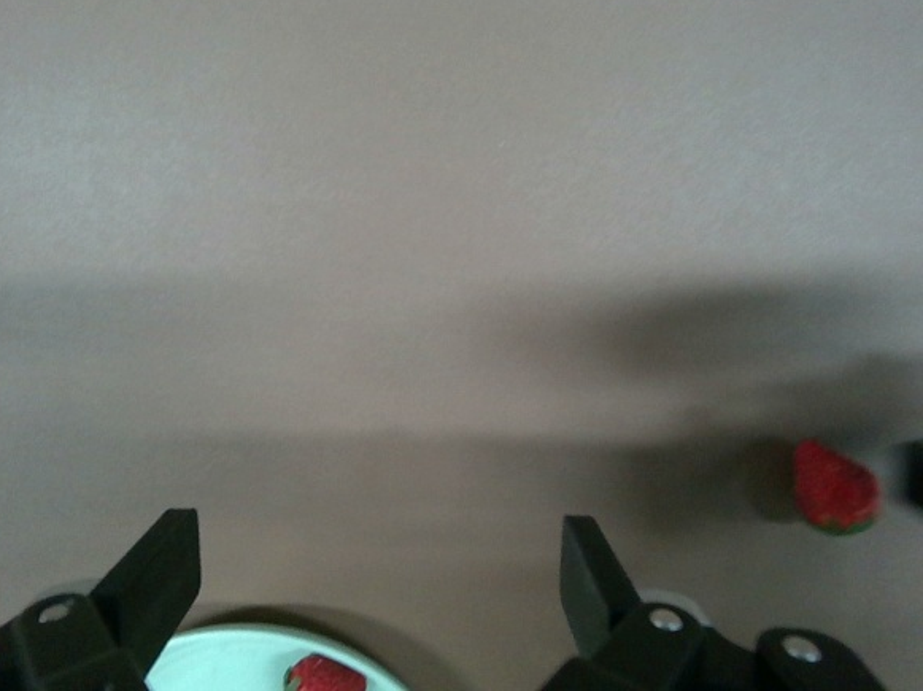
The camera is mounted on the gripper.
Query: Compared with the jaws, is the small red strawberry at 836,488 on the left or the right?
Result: right
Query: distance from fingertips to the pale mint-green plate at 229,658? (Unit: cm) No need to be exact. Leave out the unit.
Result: 17
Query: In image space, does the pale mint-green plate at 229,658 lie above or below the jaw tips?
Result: below
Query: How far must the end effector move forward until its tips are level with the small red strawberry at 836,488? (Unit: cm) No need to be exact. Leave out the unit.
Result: 7
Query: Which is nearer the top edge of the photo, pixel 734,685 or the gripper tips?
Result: the gripper tips
